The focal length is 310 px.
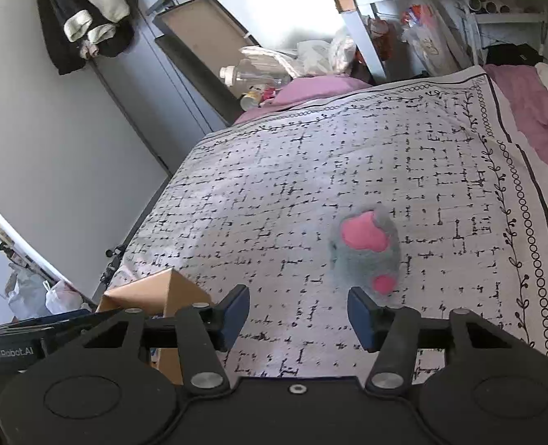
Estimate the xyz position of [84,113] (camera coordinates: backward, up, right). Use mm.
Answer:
(-1343, 568, -1021)

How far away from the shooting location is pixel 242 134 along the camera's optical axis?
0.726 meters

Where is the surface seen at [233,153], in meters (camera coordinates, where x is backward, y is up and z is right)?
(-0.693, 0.159, -0.095)

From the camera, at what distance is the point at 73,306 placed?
124.3 cm

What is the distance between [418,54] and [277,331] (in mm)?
911

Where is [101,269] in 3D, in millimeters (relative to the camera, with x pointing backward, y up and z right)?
(-1422, -246, -910)

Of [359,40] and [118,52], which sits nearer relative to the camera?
[359,40]

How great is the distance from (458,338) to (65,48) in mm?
1670

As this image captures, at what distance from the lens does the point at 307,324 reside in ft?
1.061

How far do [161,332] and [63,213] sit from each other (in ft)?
5.056

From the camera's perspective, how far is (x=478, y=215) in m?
0.301

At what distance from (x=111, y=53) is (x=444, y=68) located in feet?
4.610

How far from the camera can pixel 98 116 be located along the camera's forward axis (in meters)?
1.423

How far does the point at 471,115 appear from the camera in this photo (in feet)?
1.387

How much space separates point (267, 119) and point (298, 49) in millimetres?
375

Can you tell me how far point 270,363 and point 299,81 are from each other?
72.4 cm

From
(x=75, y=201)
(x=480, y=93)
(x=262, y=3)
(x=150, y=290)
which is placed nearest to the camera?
(x=150, y=290)

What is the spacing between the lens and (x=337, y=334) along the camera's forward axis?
0.299 meters

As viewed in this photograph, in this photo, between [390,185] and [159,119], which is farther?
[159,119]

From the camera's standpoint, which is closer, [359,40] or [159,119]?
[359,40]

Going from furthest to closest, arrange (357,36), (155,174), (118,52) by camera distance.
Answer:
(155,174)
(118,52)
(357,36)

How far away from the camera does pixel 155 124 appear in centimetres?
158.8

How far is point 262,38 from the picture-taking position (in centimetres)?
107.0
